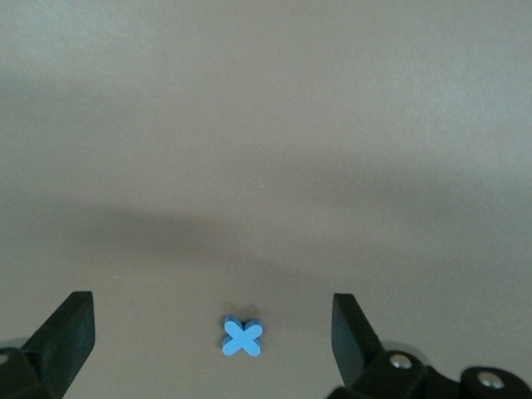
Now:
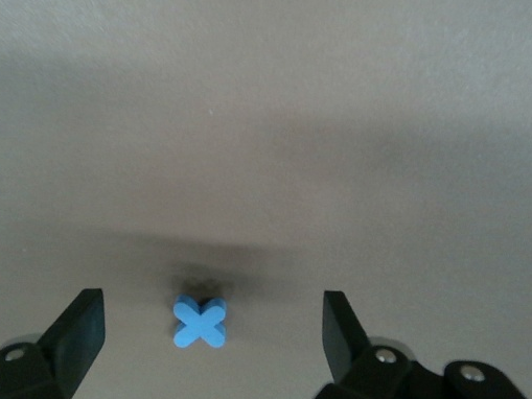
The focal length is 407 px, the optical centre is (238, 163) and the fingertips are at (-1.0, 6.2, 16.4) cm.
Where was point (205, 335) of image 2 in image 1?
[246, 347]
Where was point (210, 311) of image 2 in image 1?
[251, 328]
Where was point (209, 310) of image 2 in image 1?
[250, 328]
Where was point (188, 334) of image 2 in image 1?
[233, 345]
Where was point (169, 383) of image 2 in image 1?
[215, 384]
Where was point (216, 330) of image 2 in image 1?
[254, 343]
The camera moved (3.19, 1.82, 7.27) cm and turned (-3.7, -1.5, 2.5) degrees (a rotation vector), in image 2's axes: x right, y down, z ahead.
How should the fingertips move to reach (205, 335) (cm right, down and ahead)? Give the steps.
Match in image 1: (246, 347)
Lens distortion: small
With the camera's turn undone = (246, 347) rotated by (3.7, 1.5, -2.5) degrees = (264, 316)
Shift in x = 264 − 205 = 59 px
Pixels from centre = 264 − 238 = 26 px
Depth = (focal length × move right − pixels from centre × move ahead) ÷ shift = (407 × 3.19 − 26 × 7.27) ÷ 59 = (1298.33 − 189.02) ÷ 59 = 1109.31 ÷ 59 = 18.8 cm
Right of the camera = (x − centre x) × depth ÷ focal length = (205 − 238) × 18.8 ÷ 407 = -1.5 cm
Down from the camera = (y − centre y) × depth ÷ focal length = (335 − 163) × 18.8 ÷ 407 = 7.9 cm
Offset = (right, down, depth) − fingertips = (-1.5, 7.9, 18.8) − (-1.0, 6.2, 16.4) = (-0.5, 1.7, 2.4) cm
Is that point where the fingertips would close? no
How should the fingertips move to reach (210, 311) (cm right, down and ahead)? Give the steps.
Match in image 1: (251, 328)
Lens distortion: small
With the camera's turn undone = (251, 328) rotated by (3.7, 1.5, -2.5) degrees = (268, 297)
Shift in x = 268 − 210 = 58 px
Pixels from centre = 268 − 238 = 30 px
Depth = (focal length × move right − pixels from centre × move ahead) ÷ shift = (407 × 3.19 − 30 × 7.27) ÷ 58 = (1298.33 − 218.1) ÷ 58 = 1080.23 ÷ 58 = 18.6 cm
Right of the camera = (x − centre x) × depth ÷ focal length = (210 − 238) × 18.6 ÷ 407 = -1.3 cm
Down from the camera = (y − centre y) × depth ÷ focal length = (311 − 163) × 18.6 ÷ 407 = 6.8 cm
Offset = (right, down, depth) − fingertips = (-1.3, 6.8, 18.6) − (-1.0, 6.2, 16.4) = (-0.3, 0.6, 2.2) cm
Is that point where the fingertips would close? no
